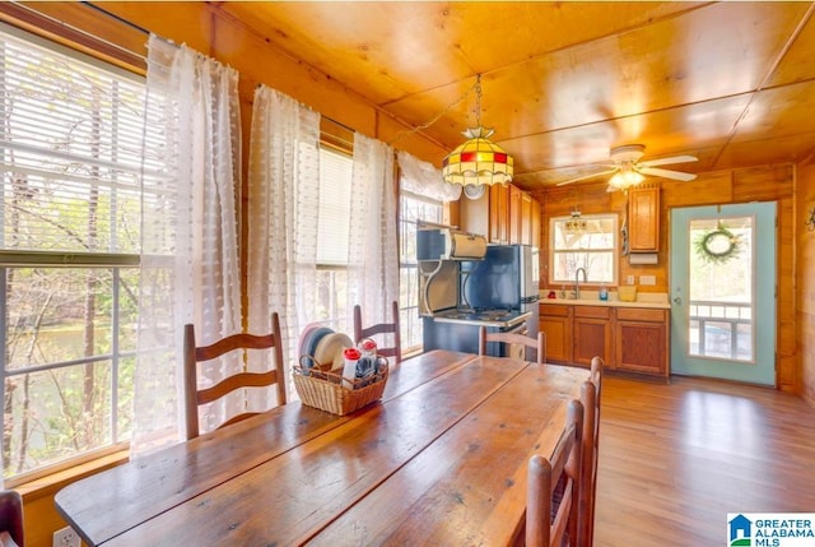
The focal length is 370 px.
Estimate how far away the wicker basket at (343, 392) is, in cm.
132.9
